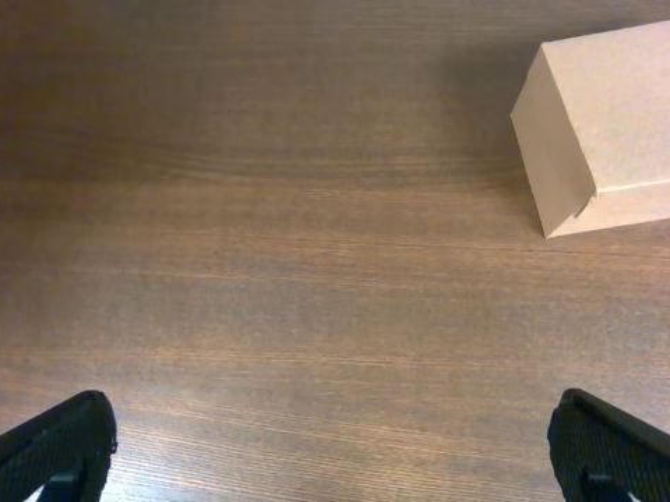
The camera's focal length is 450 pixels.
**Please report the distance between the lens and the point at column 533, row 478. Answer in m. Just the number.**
0.356

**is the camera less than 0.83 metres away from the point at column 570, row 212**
Yes.

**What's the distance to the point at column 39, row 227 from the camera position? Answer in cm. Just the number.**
48.1

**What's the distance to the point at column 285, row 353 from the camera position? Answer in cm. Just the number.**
41.0

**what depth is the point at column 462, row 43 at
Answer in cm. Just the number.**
48.3

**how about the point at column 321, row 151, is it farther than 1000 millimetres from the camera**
No.

